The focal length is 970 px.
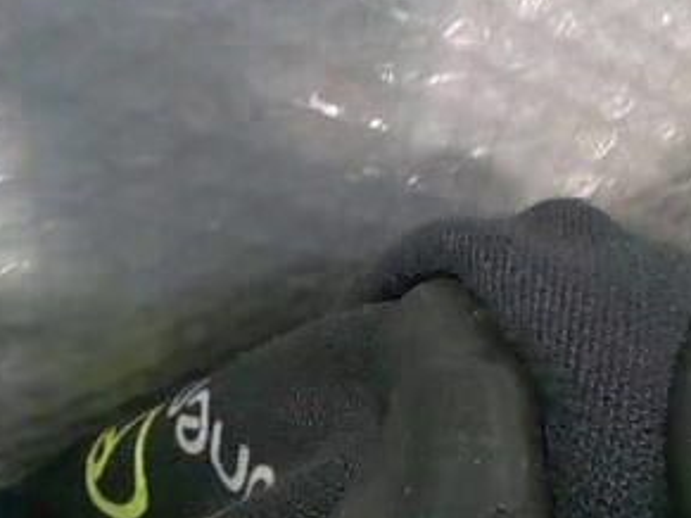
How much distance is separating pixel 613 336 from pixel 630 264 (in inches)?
0.52

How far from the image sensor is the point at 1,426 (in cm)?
17.3

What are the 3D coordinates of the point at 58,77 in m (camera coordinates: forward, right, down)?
(0.118, -0.033, -0.021)

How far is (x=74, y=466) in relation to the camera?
17.4 cm

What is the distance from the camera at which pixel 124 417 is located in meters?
0.184

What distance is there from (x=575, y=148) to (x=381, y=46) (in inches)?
1.97

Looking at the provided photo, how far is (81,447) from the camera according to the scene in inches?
6.96

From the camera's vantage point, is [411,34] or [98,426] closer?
[411,34]

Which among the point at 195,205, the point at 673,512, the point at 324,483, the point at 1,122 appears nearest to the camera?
the point at 673,512

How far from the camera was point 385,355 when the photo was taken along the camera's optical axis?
9.5cm

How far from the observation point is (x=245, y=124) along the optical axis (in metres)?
0.134

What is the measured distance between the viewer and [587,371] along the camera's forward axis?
0.071 metres

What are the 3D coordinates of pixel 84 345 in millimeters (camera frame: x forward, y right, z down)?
(162, -41, 14)

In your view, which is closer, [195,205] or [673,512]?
[673,512]

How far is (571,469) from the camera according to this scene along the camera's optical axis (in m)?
0.067

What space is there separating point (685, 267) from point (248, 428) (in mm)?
66

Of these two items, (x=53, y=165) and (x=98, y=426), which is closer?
(x=53, y=165)

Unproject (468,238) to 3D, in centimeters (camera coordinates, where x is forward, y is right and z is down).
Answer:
(9.8, 1.3, -0.2)

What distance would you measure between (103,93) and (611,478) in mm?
82

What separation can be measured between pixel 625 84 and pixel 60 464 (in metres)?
0.118

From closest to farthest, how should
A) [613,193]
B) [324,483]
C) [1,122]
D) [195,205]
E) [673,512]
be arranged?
[673,512], [324,483], [1,122], [195,205], [613,193]

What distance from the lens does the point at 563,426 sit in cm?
6.9
